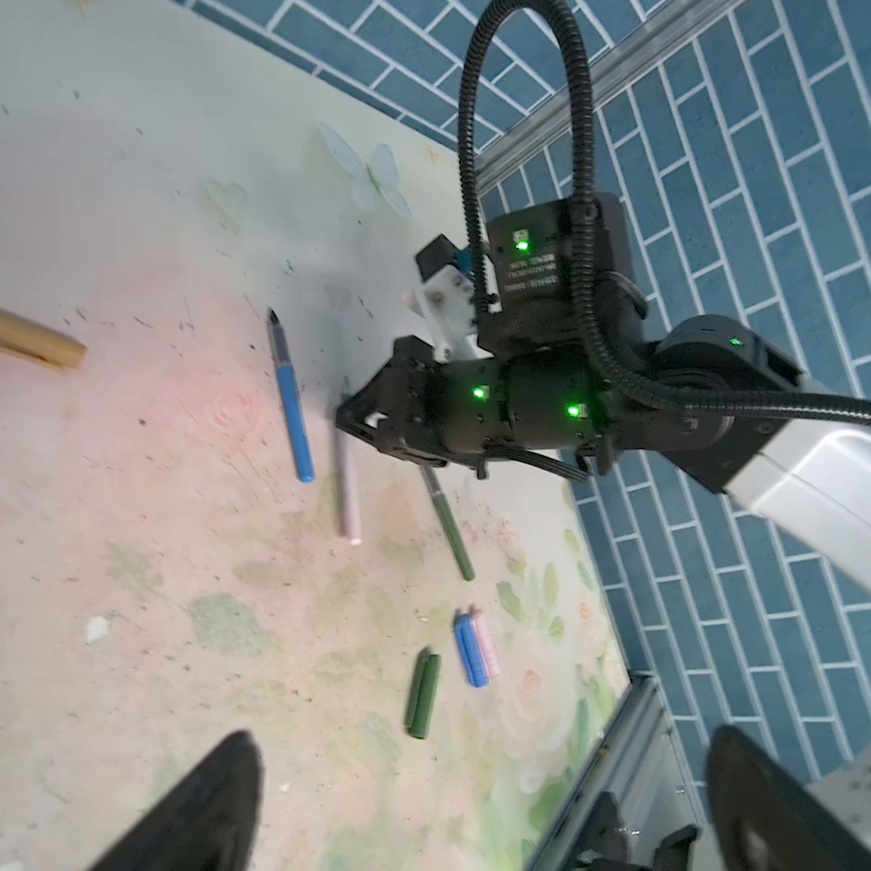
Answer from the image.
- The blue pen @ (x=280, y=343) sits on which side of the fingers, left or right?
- left
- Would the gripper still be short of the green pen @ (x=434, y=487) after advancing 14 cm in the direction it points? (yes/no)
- yes
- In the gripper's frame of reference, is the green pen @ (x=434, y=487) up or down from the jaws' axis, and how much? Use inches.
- down by 6.1 in
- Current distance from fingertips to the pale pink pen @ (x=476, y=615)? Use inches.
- 15.3 in
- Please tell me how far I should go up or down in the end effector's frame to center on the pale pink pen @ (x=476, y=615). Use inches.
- down by 9.8 in
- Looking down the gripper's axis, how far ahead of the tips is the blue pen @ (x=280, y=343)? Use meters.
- 0.314 m
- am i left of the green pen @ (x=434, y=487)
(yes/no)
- no
